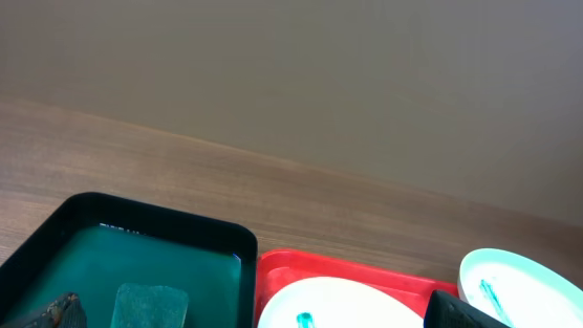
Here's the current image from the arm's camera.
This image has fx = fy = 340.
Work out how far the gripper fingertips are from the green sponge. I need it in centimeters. 18.0 cm
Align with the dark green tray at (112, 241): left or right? left
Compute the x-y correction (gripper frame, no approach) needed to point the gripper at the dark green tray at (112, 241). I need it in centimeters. left by 14.2 cm and down by 12.1 cm
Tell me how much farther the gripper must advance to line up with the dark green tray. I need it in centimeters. 20.7 cm
